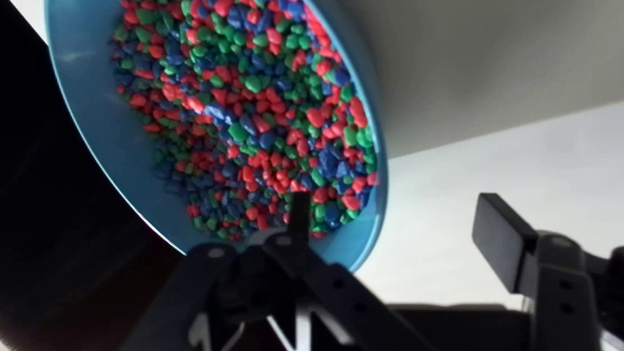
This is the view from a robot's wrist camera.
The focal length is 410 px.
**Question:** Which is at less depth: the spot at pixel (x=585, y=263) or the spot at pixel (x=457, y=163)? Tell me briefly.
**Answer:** The nearer one is the spot at pixel (x=585, y=263).

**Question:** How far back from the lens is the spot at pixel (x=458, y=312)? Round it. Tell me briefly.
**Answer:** About 9cm from the camera.

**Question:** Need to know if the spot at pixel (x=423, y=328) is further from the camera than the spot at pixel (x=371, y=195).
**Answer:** no

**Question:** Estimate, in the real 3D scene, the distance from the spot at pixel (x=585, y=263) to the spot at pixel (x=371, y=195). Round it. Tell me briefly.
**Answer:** Somewhere around 8cm.

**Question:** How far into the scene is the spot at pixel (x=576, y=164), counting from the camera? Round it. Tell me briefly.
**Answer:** Close to 17cm.

